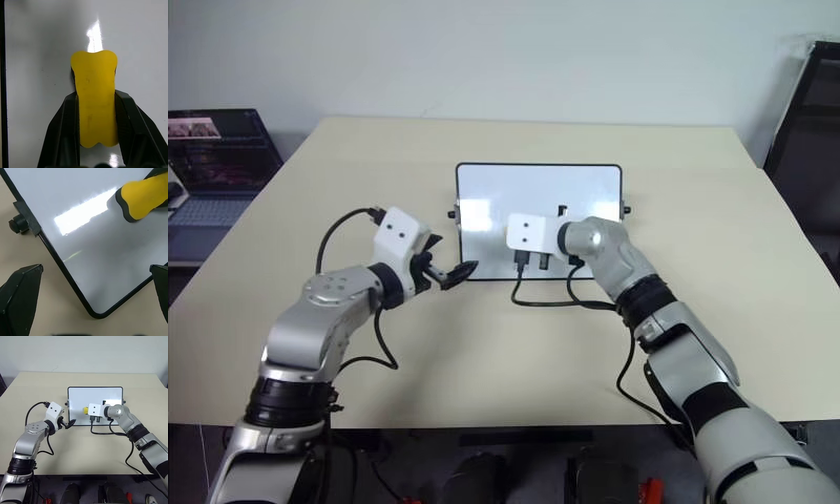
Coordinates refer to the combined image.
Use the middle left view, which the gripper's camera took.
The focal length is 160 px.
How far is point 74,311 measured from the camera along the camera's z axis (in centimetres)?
15.9

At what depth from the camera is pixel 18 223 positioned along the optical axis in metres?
0.136

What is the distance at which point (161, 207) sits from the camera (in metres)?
0.171

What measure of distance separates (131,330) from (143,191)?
5.19 inches

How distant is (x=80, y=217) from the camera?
0.510 ft

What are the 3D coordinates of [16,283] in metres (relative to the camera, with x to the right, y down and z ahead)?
(-0.029, 0.013, 0.069)

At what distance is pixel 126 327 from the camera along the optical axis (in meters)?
0.150

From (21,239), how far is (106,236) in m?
0.125

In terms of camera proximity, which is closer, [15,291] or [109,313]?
[15,291]

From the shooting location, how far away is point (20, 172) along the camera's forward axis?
0.144m

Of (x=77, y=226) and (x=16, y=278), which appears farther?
(x=77, y=226)

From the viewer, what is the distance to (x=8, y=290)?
6.5cm

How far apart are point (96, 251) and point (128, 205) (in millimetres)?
54

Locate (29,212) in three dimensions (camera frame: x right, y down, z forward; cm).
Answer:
(-4.7, -3.4, 14.1)

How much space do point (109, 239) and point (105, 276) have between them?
0.036 metres

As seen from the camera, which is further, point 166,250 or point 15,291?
point 166,250

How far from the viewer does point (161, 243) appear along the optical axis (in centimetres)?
17.5
